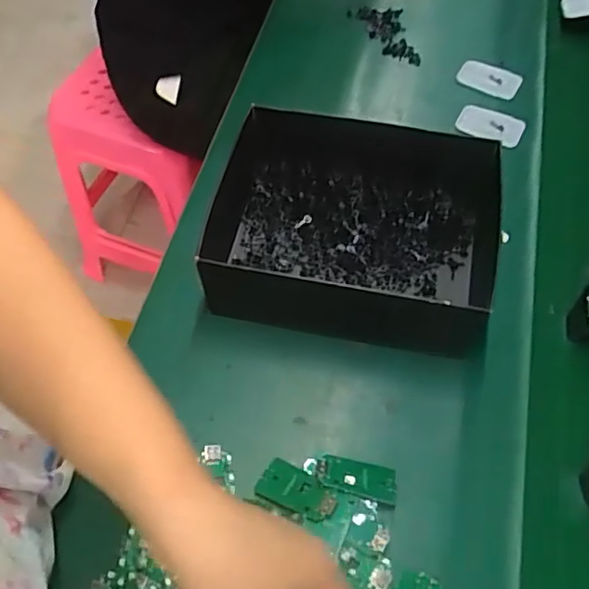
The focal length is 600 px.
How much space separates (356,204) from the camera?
0.588 m

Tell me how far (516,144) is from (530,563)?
426 millimetres

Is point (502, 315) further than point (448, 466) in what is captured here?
Yes

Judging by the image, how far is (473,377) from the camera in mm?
505

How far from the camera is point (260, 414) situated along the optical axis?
501mm

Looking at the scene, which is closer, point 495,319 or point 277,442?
point 277,442

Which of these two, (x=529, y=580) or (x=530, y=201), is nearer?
(x=529, y=580)

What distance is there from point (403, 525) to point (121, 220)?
1.255 m

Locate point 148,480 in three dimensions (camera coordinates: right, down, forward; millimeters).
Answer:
(-62, 79, 254)

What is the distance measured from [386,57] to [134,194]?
0.915 m

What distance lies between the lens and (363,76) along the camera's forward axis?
0.716 meters

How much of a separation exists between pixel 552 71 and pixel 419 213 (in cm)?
30.1

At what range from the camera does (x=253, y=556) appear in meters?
0.262

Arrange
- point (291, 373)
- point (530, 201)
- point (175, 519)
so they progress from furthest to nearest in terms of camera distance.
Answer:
point (530, 201)
point (291, 373)
point (175, 519)

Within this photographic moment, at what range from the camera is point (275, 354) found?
0.530 meters

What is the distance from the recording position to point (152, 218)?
1.525 meters

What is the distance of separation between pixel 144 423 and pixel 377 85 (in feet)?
1.880

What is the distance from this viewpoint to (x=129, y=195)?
1497 millimetres

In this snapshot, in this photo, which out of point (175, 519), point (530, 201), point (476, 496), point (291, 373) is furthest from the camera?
point (530, 201)

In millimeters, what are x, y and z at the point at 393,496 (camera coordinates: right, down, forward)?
(75, 154, 455)

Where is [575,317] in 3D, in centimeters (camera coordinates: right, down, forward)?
(25.6, 2.1, 54.5)

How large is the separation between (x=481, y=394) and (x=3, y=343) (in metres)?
0.374

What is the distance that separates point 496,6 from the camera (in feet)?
2.525
